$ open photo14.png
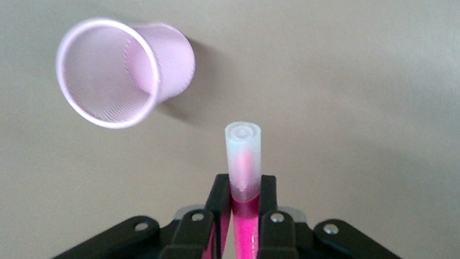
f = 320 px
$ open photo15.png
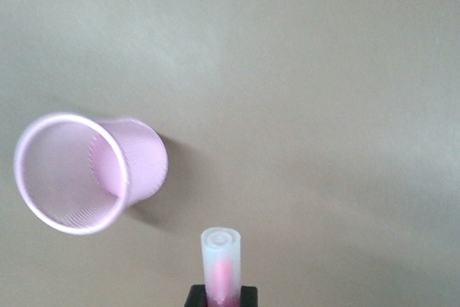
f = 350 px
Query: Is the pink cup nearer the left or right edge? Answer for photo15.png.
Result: left
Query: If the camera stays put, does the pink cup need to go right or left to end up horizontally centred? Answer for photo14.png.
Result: right
